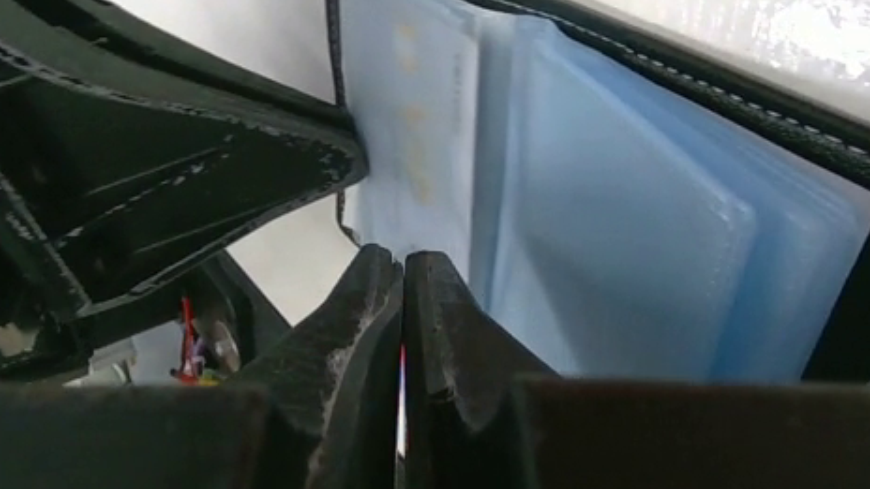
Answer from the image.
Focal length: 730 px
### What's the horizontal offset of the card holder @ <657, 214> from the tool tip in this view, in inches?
right: 1.6

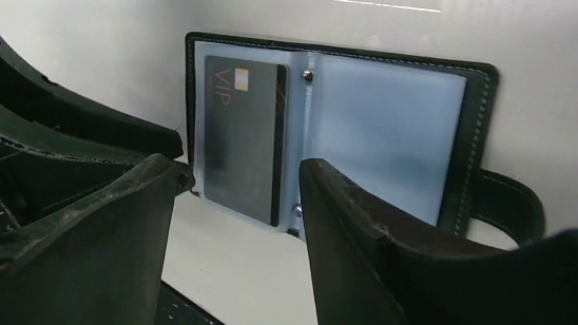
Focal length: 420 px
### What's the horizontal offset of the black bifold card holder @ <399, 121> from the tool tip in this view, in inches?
right: 2.7

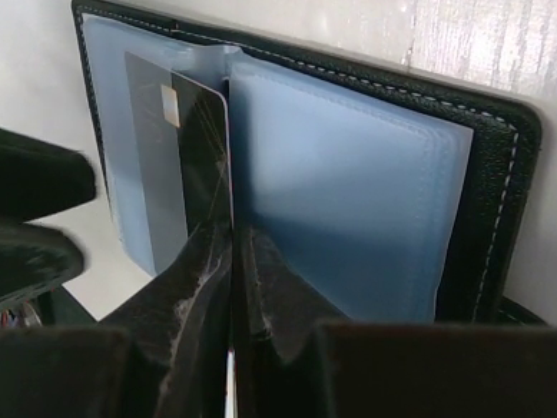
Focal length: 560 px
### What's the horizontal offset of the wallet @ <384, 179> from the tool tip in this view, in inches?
right: 1.2

